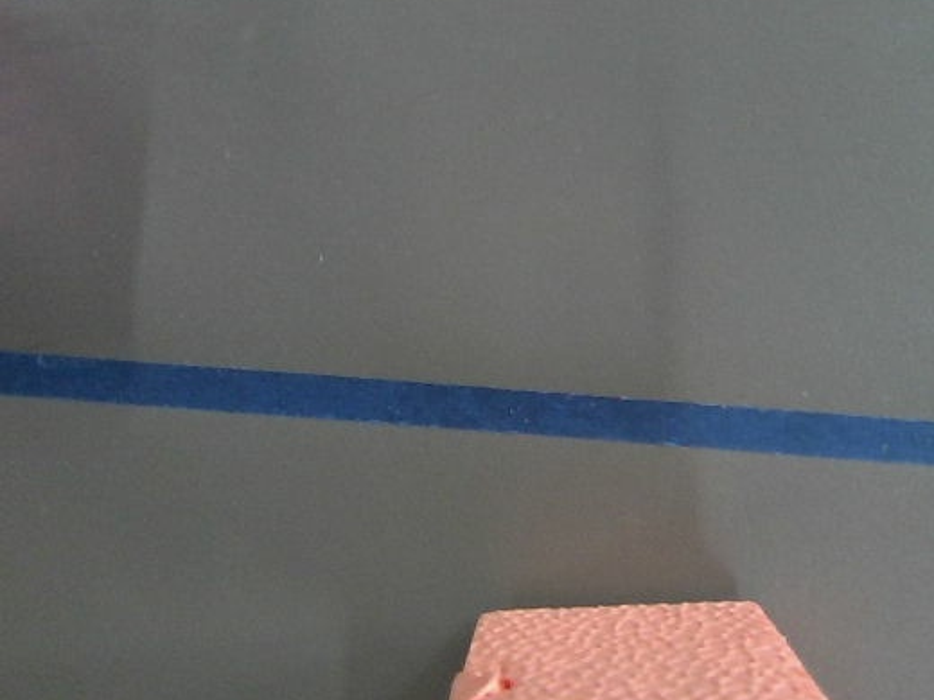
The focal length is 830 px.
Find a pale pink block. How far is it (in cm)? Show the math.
Location: (640, 682)
Opposite edges: (455, 682), (812, 682)
Size in the image = 812 - 455 = 357 px
Physical size ≈ 5.9 cm
Depth = focal length * physical size / size in the image = 830 * 5.9 / 357 = 13.7 cm
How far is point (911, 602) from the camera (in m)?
0.186
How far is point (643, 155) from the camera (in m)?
0.188
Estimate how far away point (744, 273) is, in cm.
18.8
